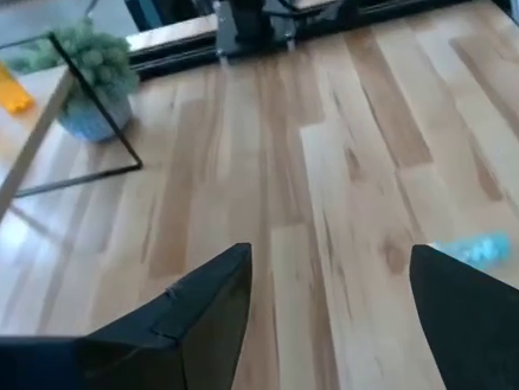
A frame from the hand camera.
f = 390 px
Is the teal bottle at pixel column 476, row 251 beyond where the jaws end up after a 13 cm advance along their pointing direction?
yes
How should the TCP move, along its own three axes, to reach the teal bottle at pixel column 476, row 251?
Go 12.8 cm to the right, 9.1 cm down and 17.7 cm forward.
